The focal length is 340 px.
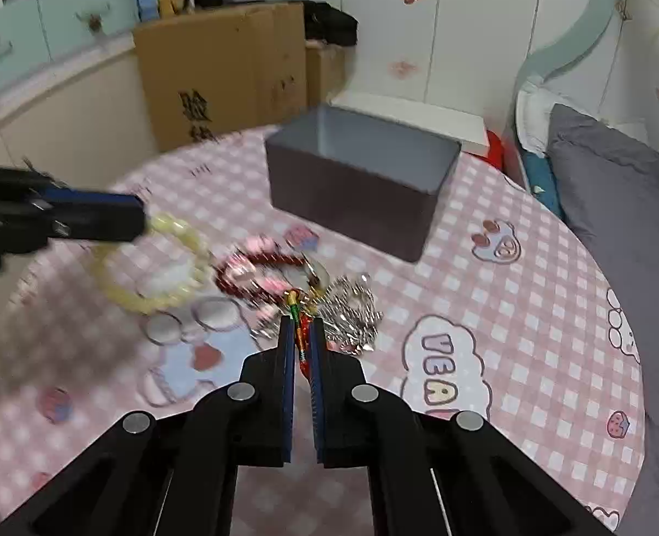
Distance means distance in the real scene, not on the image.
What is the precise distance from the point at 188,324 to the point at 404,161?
0.190 meters

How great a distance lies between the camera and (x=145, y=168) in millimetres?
341

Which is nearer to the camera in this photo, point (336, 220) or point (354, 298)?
point (354, 298)

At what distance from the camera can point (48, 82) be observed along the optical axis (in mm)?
576

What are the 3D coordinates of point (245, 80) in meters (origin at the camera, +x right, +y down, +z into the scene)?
(-0.206, -0.475, 0.743)

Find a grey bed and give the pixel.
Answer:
(655, 237)

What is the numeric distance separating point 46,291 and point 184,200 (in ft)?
0.528

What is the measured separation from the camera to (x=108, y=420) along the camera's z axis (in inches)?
6.29

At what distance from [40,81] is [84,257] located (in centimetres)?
83.7

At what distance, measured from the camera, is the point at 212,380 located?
0.188m

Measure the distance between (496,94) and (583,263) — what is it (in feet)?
3.988

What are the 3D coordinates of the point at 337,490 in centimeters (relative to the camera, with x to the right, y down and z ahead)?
(0.7, 11.7, 14.9)

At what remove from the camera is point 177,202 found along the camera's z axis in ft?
0.983

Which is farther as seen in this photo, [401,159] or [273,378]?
[401,159]

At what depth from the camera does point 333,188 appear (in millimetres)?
247

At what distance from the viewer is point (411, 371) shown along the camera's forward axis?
0.649 feet

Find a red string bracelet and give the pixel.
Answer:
(300, 339)

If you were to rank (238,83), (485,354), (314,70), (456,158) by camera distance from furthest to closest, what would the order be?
1. (314,70)
2. (238,83)
3. (456,158)
4. (485,354)

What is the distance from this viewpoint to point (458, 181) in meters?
0.331
